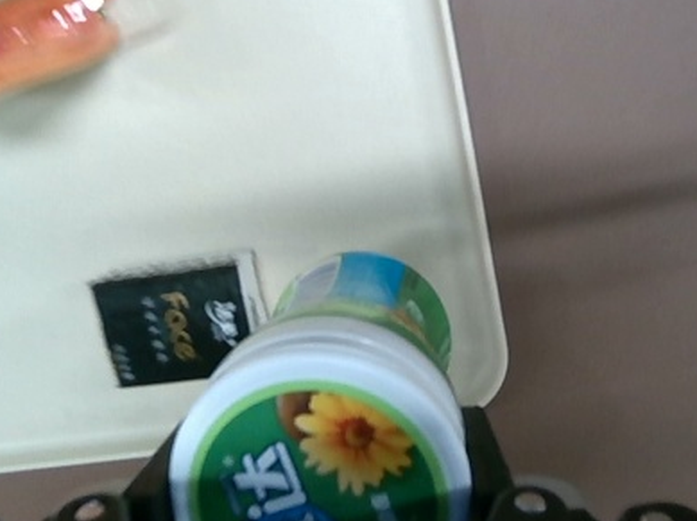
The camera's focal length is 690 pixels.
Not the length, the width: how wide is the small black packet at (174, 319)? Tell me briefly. To fit around the small black packet at (174, 319), the fingers should spread 3.0 inches.
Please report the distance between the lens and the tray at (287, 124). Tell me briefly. Along the camera's viewing axis, the tray at (287, 124) is 12.6 inches out.
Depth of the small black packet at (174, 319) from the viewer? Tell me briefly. The range from the camera to the small black packet at (174, 319) is 12.6 inches.
